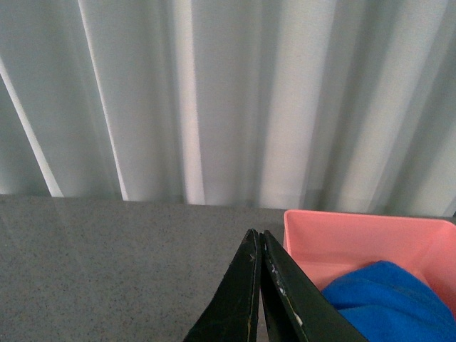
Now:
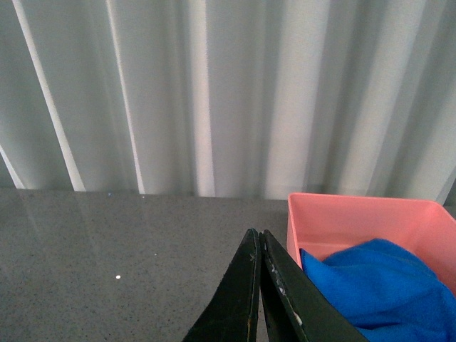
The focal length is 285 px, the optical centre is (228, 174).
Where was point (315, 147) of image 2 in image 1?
[316, 152]
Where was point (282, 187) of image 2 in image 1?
[278, 195]
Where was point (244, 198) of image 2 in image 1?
[237, 206]
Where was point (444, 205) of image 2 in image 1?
[453, 217]
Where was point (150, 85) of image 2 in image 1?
[130, 82]
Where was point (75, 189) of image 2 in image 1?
[52, 195]
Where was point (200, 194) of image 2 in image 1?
[189, 202]
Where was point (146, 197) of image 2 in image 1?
[129, 204]
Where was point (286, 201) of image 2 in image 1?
[282, 212]
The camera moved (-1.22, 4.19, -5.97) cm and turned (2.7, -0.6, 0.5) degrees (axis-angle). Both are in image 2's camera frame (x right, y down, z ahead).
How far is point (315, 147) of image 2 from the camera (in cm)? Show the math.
In image 1: (316, 152)
Lens distortion: small
With the camera's turn undone = (316, 152) rotated by (-2.7, 0.6, -0.5) degrees = (319, 165)
Disparity in y = 165 - 147 = 18 px
Pixels from centre = 165 - 174 = -9 px
Depth = (focal length * move down - pixels from centre * move ahead) / disparity = (285 * 4.19 - (-9) * (-5.97)) / 18 = (1194.15 - 53.73) / 18 = 1140.42 / 18 = 63.4 cm
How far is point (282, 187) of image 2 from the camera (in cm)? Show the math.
In image 1: (278, 195)
Lens distortion: small
With the camera's turn undone = (278, 195) rotated by (-2.7, 0.6, -0.5) degrees = (282, 208)
Disparity in y = 208 - 187 = 21 px
Pixels from centre = 208 - 174 = 34 px
Depth = (focal length * move down - pixels from centre * move ahead) / disparity = (285 * 4.19 - 34 * (-5.97)) / 21 = (1194.15 - (-202.98)) / 21 = 1397.13 / 21 = 66.5 cm
